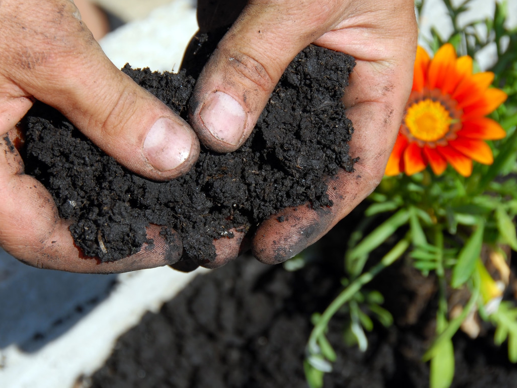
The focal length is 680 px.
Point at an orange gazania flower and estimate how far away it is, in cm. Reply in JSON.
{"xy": [446, 116], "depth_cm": 31.0}
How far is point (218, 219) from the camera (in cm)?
27.2
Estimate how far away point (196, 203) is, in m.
0.263
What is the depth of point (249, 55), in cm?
24.4
